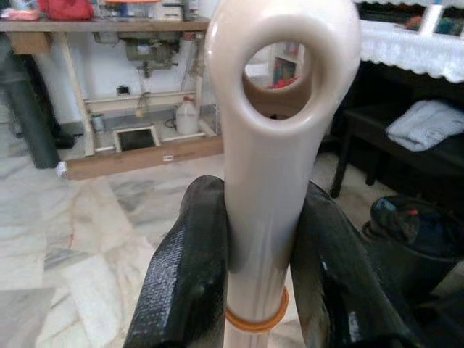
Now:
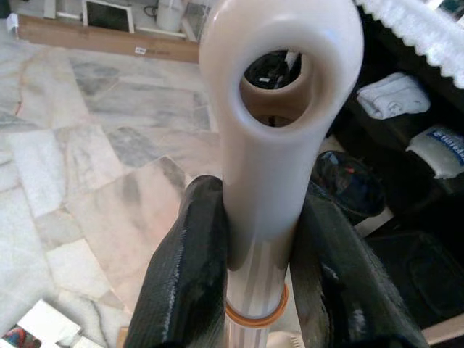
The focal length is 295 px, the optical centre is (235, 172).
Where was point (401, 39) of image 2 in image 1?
[410, 71]
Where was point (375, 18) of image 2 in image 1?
[375, 62]
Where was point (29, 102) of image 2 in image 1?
[80, 233]
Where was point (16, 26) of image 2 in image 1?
[64, 171]
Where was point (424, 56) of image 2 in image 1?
[443, 78]
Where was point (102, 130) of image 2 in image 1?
[147, 240]
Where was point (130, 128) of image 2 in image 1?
hidden
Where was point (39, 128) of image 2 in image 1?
[90, 255]
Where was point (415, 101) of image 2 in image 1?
[454, 122]
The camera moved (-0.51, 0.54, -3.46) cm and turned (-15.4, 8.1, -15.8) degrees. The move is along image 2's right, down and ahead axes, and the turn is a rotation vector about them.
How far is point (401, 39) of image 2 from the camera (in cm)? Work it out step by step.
Match in image 1: (410, 71)
Lens distortion: small
Corrected for the turn = (410, 71) rotated by (15.4, -8.1, 15.8) degrees = (405, 36)
Parallax in x = 405 - 401 = 4 px, too small to triangulate
Estimated depth ~ 104.7 cm
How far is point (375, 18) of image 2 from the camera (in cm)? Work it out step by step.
Match in image 1: (375, 62)
Lens distortion: small
Corrected for the turn = (375, 62) rotated by (15.4, -8.1, 15.8) degrees = (378, 14)
Parallax in y = 14 - 18 = -4 px, too small to triangulate
Estimated depth ~ 111.5 cm
